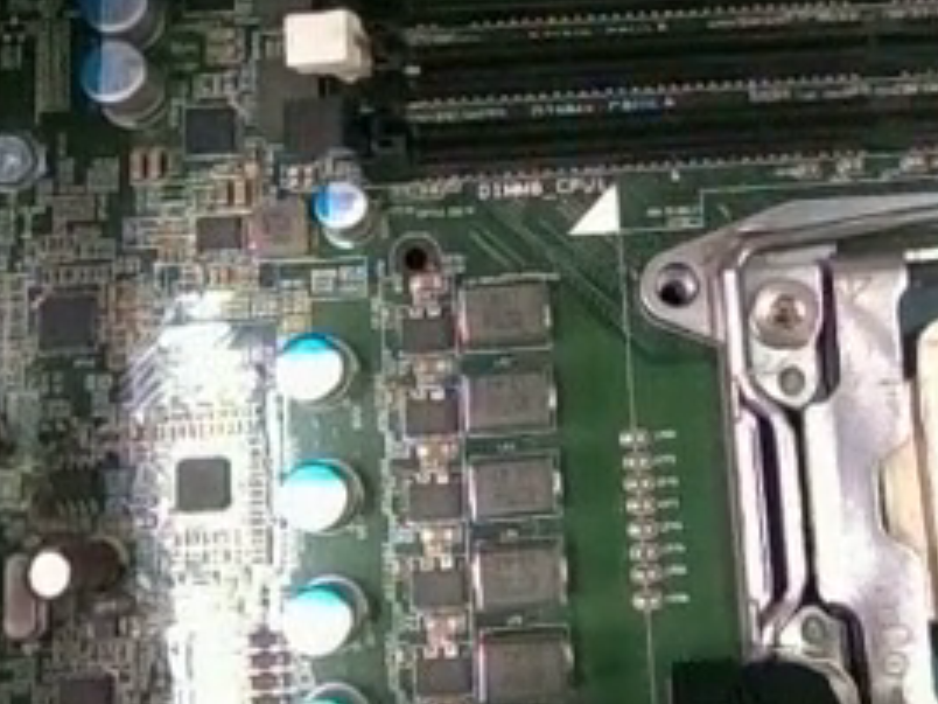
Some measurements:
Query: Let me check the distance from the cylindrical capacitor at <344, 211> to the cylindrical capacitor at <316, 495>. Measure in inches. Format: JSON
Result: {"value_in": 1.3}
